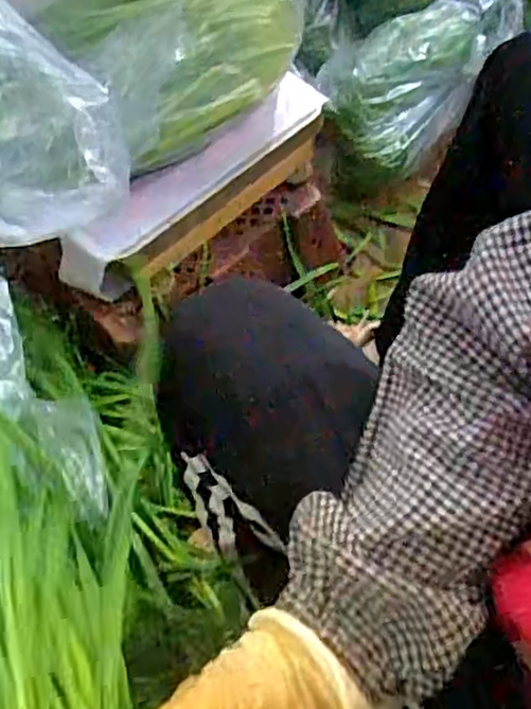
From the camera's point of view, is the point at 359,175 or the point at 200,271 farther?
the point at 359,175

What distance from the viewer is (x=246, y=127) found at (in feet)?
2.44

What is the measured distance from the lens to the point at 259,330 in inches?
33.27

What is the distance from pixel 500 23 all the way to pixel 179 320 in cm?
64.2

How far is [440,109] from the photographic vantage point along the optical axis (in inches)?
38.27

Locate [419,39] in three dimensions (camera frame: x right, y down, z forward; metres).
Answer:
(0.210, -0.433, 0.922)

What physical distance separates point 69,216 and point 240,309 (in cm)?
29.4

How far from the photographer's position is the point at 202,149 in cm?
73.9

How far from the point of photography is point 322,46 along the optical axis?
3.366ft

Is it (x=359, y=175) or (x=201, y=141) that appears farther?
(x=359, y=175)

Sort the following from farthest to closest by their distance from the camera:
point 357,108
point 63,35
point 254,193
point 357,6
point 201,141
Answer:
point 357,6, point 357,108, point 254,193, point 201,141, point 63,35

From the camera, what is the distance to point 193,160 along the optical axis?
741mm

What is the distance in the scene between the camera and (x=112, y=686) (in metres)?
0.33

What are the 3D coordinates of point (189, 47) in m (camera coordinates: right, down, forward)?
(-0.076, -0.301, 0.678)

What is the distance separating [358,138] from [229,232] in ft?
0.85

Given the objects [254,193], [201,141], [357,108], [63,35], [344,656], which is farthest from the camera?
[357,108]

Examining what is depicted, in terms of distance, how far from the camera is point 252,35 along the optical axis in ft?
2.21

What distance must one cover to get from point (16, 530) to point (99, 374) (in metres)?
0.43

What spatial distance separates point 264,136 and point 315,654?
56.4 centimetres

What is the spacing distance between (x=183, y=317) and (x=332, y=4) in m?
0.57

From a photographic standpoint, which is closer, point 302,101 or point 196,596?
point 196,596

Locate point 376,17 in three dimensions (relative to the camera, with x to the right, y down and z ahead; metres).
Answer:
(0.165, -0.506, 1.007)

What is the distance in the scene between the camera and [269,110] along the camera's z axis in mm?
745
